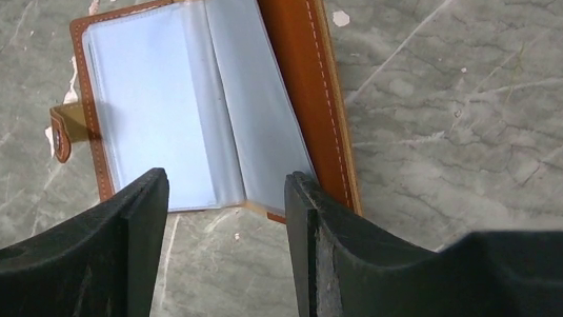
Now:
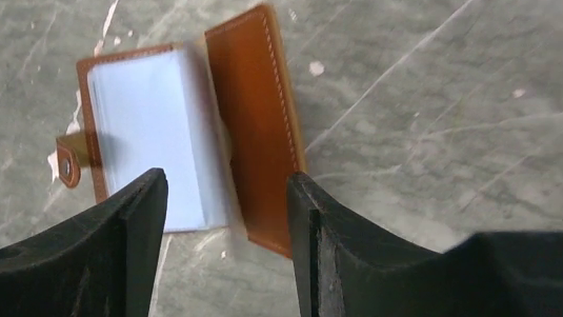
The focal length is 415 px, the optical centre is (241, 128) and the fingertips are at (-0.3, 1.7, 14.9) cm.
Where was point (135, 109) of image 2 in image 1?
[134, 73]
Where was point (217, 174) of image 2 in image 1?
[229, 146]
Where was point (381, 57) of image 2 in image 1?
[420, 1]
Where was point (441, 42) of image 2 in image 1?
out of view
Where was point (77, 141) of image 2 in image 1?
[74, 112]
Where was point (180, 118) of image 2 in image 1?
[185, 83]
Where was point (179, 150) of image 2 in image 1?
[185, 119]
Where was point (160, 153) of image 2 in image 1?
[164, 123]
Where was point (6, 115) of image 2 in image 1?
[1, 85]
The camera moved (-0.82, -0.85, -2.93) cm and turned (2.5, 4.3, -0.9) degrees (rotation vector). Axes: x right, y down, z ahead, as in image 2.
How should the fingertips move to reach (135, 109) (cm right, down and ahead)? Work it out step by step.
Match in image 1: (134, 73)
Lens distortion: small
Corrected for the turn = (134, 73) rotated by (-2.5, -4.3, 0.9) degrees = (101, 88)
Disparity in x = 101 - 135 = -34 px
Pixels from centre = 101 - 241 = -140 px
Depth = (focal length · move right - pixels from centre · move ahead) / disparity = (415 · (-0.82) - (-140) · (-2.93)) / (-34) = (-340.3 - 410.2) / (-34) = -750.5 / (-34) = 22.1 cm
Right of the camera = (x - centre x) · depth / focal length = (135 - 241) · 22.1 / 415 = -5.6 cm
Down from the camera = (y - centre y) · depth / focal length = (109 - 128) · 22.1 / 415 = -1.0 cm
Offset = (right, down, depth) - fingertips = (-5.6, -1.0, 22.1) - (-0.3, 1.7, 14.9) = (-5.3, -2.7, 7.2) cm
Between the fingers? no
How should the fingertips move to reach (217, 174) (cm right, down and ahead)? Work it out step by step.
Match in image 1: (229, 146)
Lens distortion: small
Corrected for the turn = (229, 146) rotated by (-2.5, -4.3, 0.9) degrees = (197, 164)
Disparity in x = 197 - 217 = -20 px
Pixels from centre = 197 - 241 = -44 px
Depth = (focal length · move right - pixels from centre · move ahead) / disparity = (415 · (-0.82) - (-44) · (-2.93)) / (-20) = (-340.3 - 128.92) / (-20) = -469.22 / (-20) = 23.5 cm
Right of the camera = (x - centre x) · depth / focal length = (217 - 241) · 23.5 / 415 = -1.4 cm
Down from the camera = (y - centre y) · depth / focal length = (174 - 128) · 23.5 / 415 = 2.6 cm
Offset = (right, down, depth) - fingertips = (-1.4, 2.6, 23.5) - (-0.3, 1.7, 14.9) = (-1.1, 0.9, 8.6) cm
Between the fingers? no
